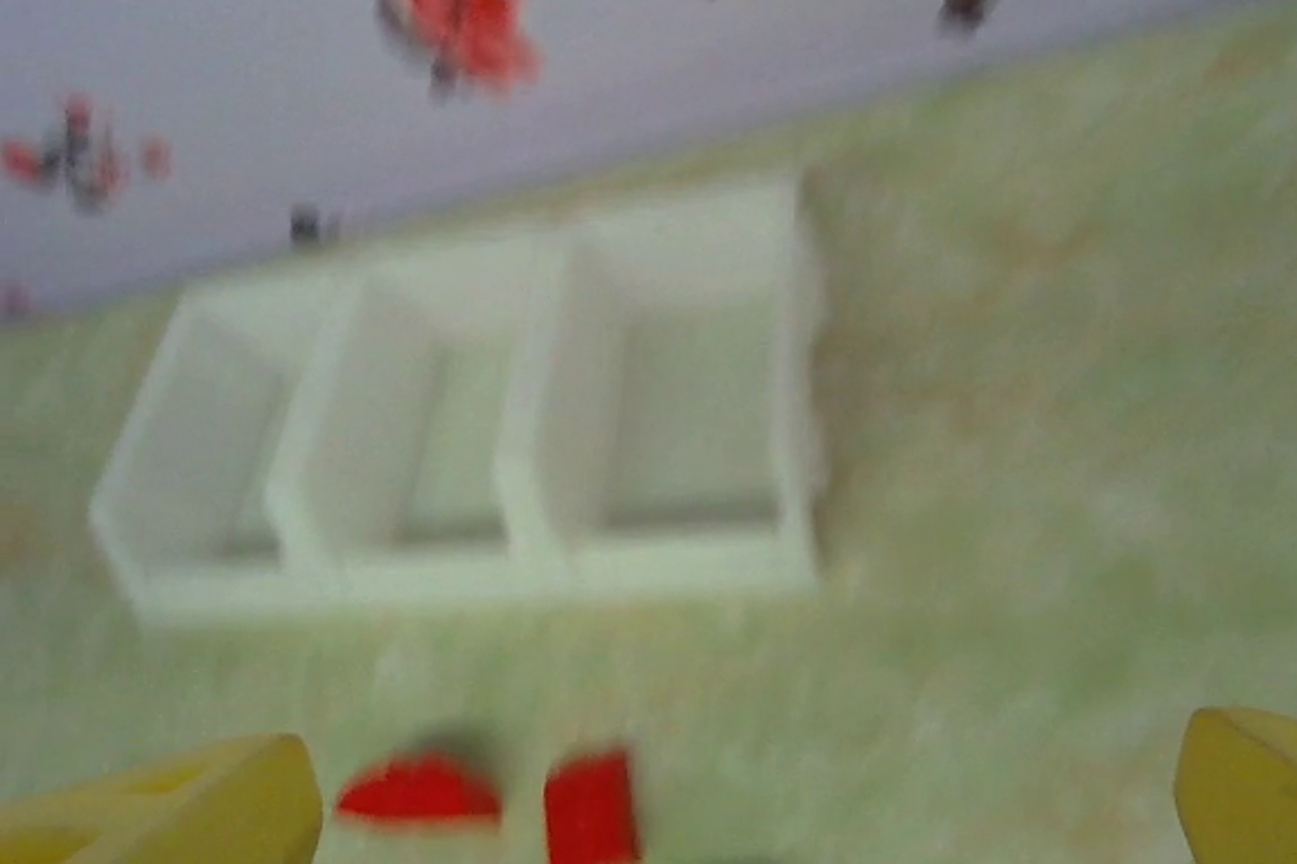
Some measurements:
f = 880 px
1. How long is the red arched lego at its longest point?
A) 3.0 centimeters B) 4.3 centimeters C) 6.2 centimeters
C)
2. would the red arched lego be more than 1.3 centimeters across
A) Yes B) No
A)
